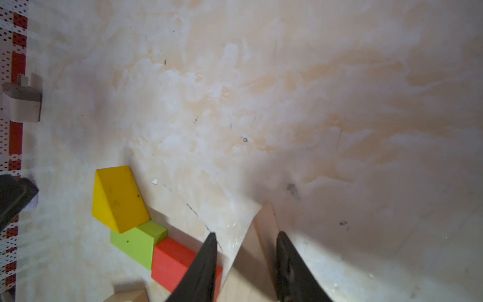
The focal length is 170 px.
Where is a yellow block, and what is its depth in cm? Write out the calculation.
Position in the image: (119, 210)
Endpoints: (101, 169), (127, 230)
Apparent size = √((127 - 101)² + (230 - 169)²) = 66 px
True size ≈ 5.7 cm
Distance = focal length × true size / apparent size = 170 × 5.7 / 66 = 14.7 cm
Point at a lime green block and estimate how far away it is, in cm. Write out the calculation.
Position in the image: (136, 241)
Endpoints: (128, 255), (146, 222)
Apparent size = √((146 - 128)² + (255 - 222)²) = 38 px
True size ≈ 3.3 cm
Distance = focal length × true size / apparent size = 170 × 3.3 / 38 = 14.8 cm
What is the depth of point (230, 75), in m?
0.127
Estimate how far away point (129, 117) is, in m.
0.175
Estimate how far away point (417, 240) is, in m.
0.086
